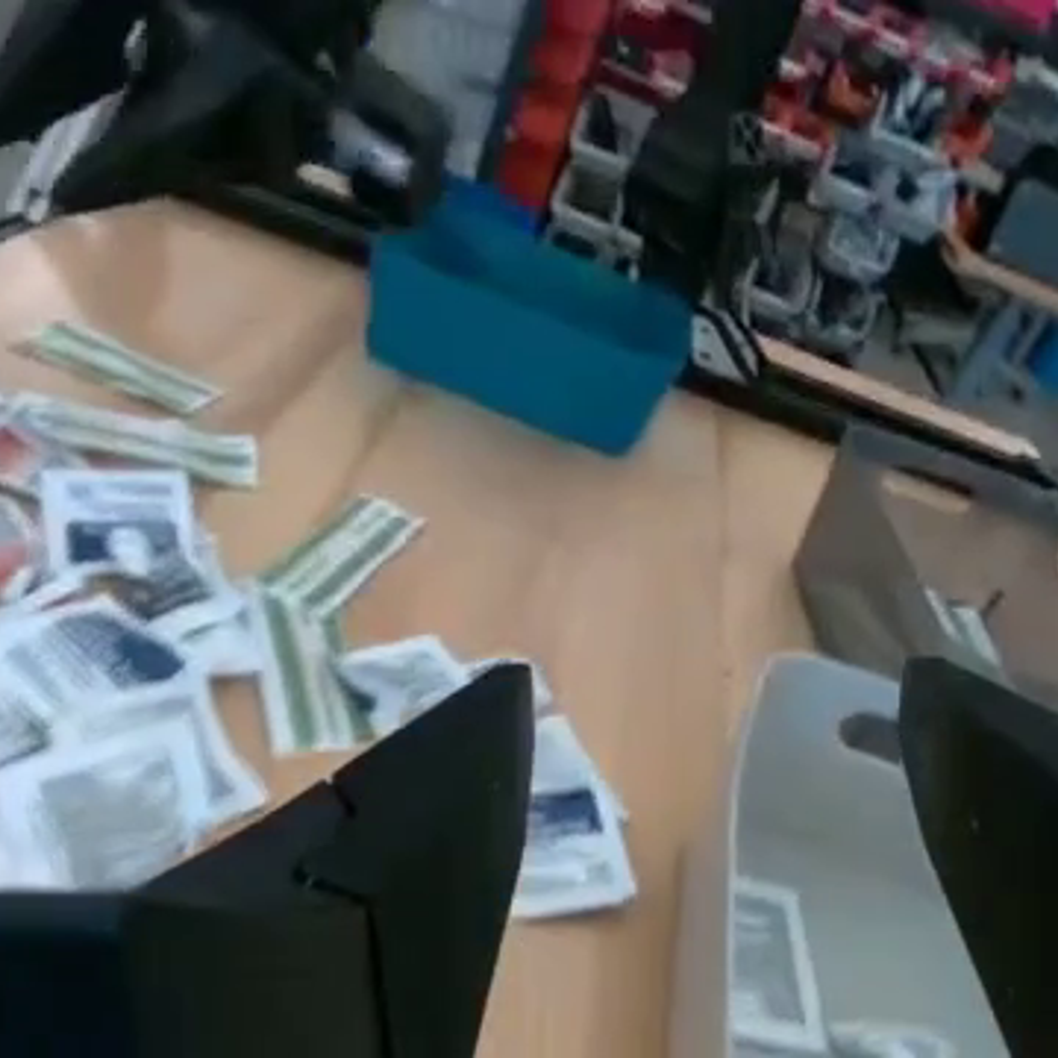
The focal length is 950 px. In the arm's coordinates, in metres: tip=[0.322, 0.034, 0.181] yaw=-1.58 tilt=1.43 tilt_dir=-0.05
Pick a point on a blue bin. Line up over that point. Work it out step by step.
Blue bin: pixel (509, 324)
Going straight down, the gripper lands: below the image
Gap right in the image ≈ -0.045 m
Gap up in the image ≈ 0.429 m
Image right, in the arm's axes = (cos(yaw), sin(yaw)) = (cos(-1.58), sin(-1.58)) = (-0.009, -1.000)
Image up, in the arm's axes = (-sin(yaw), cos(yaw)) = (1.000, -0.009)
Move = gap right · image right + gap up · image up = -0.045 · (-0.009, -1.000) + 0.429 · (1.000, -0.009) = (0.429, 0.041) m
New position = tip + move = (0.322, 0.034) + (0.429, 0.041) = (0.751, 0.075) m
Distance to move = √(0.429² + 0.041²) = 0.431 m
Already lined up (within 0.02 m)? 0.431 ≥ 0.02, so no
